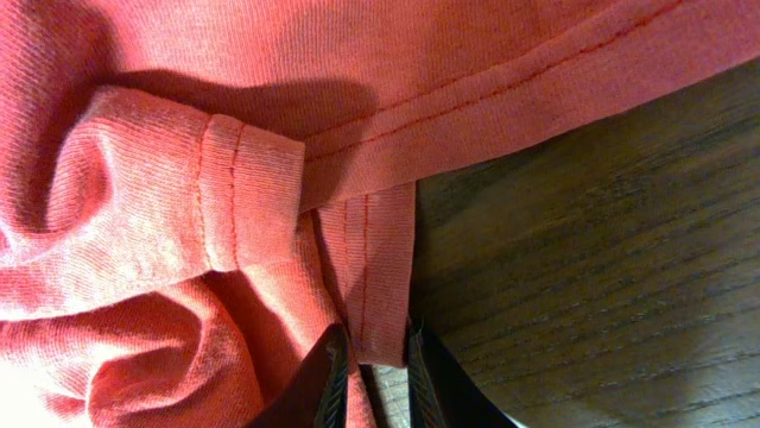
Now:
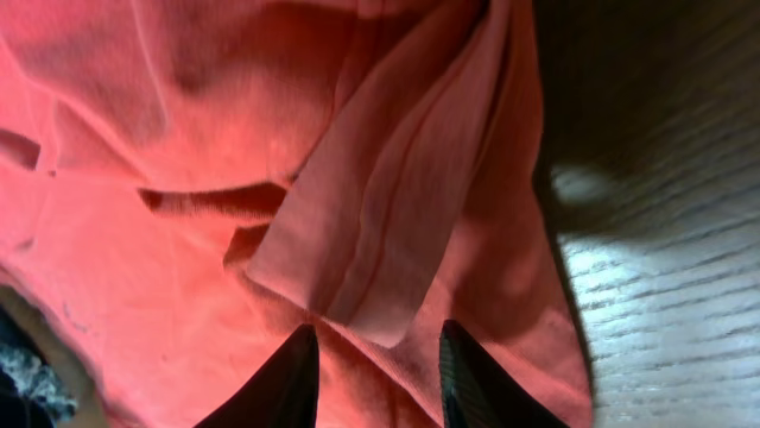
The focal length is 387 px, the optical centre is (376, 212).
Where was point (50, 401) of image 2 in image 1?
out of view
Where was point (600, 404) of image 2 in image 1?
out of view
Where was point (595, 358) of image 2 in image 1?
out of view
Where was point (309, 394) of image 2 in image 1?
on the gripper
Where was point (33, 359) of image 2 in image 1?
out of view
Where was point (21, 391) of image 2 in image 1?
out of view
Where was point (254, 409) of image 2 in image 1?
on the gripper
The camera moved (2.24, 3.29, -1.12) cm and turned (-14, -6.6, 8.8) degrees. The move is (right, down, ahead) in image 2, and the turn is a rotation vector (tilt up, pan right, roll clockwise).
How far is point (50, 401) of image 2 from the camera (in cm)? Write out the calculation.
In image 1: out of view, so can't triangulate
Estimated depth ≈ 53.8 cm
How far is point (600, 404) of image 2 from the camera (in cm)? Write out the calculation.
In image 1: out of view, so can't triangulate
Estimated depth ≈ 11.4 cm
